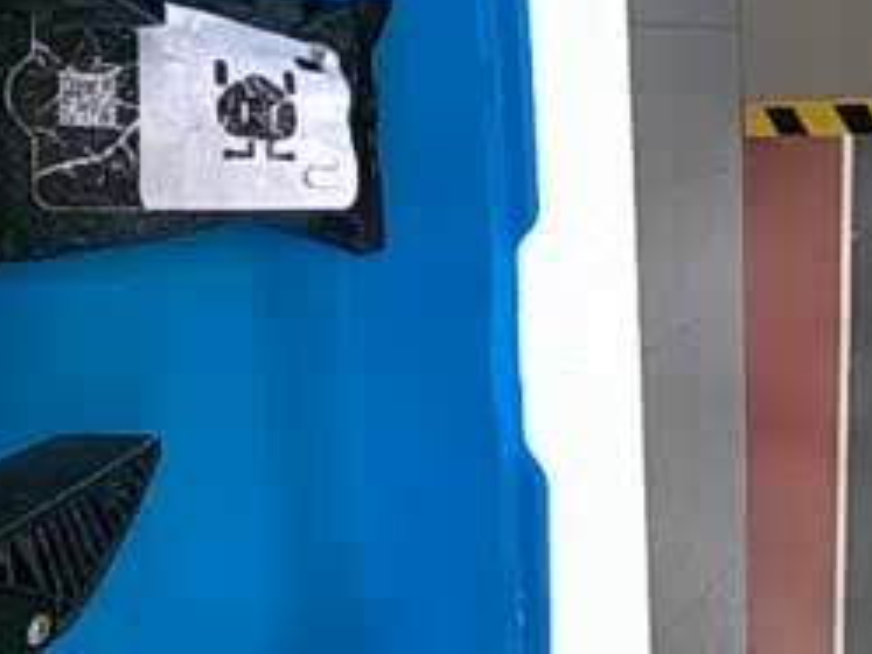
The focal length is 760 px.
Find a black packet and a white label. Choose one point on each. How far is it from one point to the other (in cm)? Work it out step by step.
Black packet: pixel (29, 89), depth: about 18.1 cm
White label: pixel (246, 89), depth: about 21.1 cm
Gap in the image plane: about 4.6 cm
Depth gap = 21.1 - 18.1 = 3.0 cm
Straight-line distance = sqrt(gap in the image plane^2 + depth gap^2) = sqrt(4.6^2 + 3.0^2) = 5.5 cm
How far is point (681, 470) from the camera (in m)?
2.07
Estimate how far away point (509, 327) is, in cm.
25.7
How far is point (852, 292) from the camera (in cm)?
301.0
